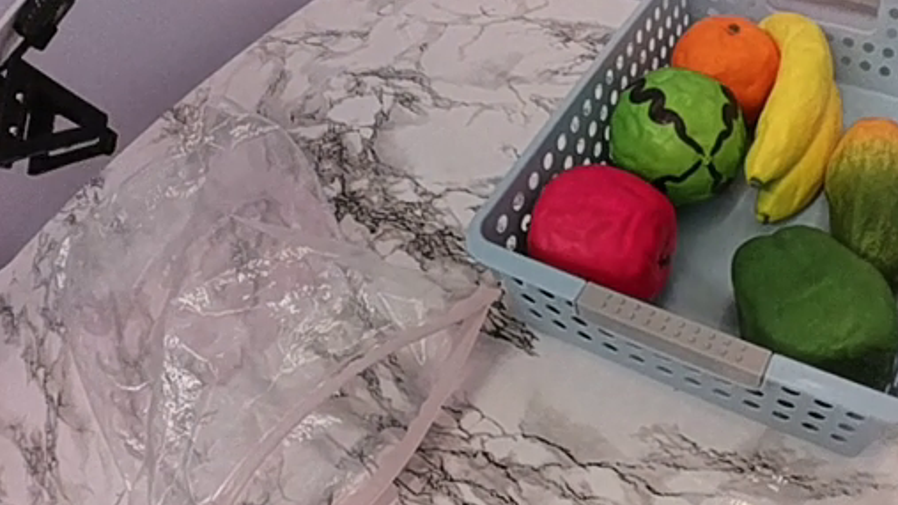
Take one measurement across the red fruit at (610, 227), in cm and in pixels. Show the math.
True span ~ 6.8 cm
Endpoints: (539, 200), (671, 251)
Span in the image = sqrt((671 - 539)**2 + (251 - 200)**2) = 142 px
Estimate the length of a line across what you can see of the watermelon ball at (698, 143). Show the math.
True span ~ 7.4 cm
Endpoints: (624, 95), (738, 169)
Span in the image = sqrt((738 - 624)**2 + (169 - 95)**2) = 136 px
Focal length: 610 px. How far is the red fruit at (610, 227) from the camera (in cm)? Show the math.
Distance from the camera = focal length * true span / span in the image = 610 * 6.8 / 142 = 29.2 cm
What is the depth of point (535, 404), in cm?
31.0
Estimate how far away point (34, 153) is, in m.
0.305
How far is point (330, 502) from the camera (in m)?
0.302
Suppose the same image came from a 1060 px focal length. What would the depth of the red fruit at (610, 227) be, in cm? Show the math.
Distance from the camera = focal length * true span / span in the image = 1060 * 6.8 / 142 = 50.8 cm
